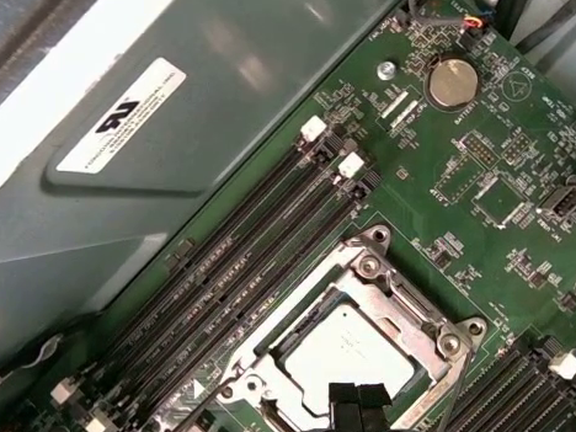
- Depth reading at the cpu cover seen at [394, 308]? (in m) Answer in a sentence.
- The camera is separated from the cpu cover seen at [394, 308] by 0.197 metres.
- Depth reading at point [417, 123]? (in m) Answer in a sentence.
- The camera is separated from point [417, 123] by 0.200 metres.
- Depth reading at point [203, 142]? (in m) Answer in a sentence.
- The camera is separated from point [203, 142] by 0.155 metres.
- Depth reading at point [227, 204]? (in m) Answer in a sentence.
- The camera is separated from point [227, 204] by 0.209 metres.
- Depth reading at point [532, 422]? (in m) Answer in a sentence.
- The camera is separated from point [532, 422] by 0.194 metres.
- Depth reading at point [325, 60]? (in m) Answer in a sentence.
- The camera is separated from point [325, 60] by 0.194 metres.
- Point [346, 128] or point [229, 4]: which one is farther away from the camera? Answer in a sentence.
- Between point [229, 4] and point [346, 128], the one that lies farther from the camera is point [346, 128].
